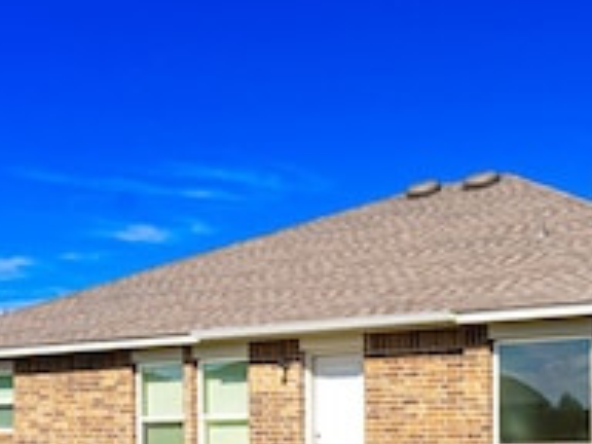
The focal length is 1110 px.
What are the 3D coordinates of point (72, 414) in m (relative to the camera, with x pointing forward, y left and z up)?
(17.07, 3.32, -2.92)

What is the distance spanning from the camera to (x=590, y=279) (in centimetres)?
1274

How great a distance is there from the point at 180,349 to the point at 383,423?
347cm

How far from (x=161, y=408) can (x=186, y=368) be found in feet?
2.63

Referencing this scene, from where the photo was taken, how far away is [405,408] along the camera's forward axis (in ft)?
44.9

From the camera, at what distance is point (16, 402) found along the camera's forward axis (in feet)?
58.4

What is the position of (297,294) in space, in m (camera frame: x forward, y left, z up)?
(15.78, -0.04, -1.04)

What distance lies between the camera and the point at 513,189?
58.3ft

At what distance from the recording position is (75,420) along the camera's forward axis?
669 inches

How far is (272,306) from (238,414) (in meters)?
1.56

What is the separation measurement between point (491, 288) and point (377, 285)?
82.0 inches

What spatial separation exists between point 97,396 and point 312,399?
3806 millimetres

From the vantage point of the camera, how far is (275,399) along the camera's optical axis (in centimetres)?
1483

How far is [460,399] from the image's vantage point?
1320 cm

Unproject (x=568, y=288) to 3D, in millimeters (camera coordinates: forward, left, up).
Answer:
(12621, -3159, -762)

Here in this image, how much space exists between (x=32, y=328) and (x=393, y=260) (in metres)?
5.96

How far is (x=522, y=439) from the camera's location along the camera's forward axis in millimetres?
12787

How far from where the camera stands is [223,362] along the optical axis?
15.5 m
